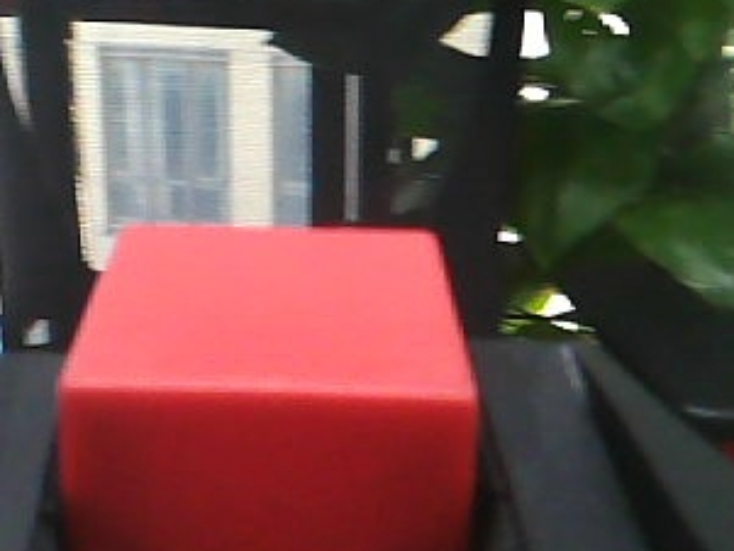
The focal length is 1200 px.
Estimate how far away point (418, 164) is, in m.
1.031
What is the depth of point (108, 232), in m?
1.082
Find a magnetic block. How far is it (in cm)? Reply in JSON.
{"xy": [267, 469], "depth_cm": 8.6}
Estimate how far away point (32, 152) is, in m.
1.033
